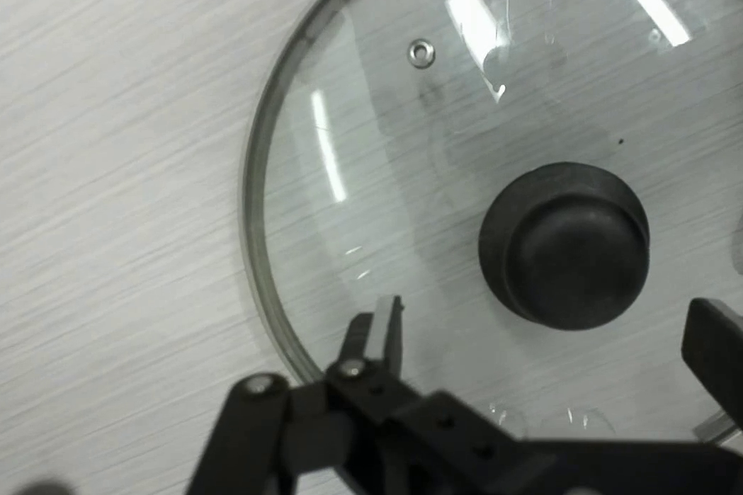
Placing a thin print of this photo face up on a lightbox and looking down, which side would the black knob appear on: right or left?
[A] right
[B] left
A
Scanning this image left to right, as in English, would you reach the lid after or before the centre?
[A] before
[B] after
B
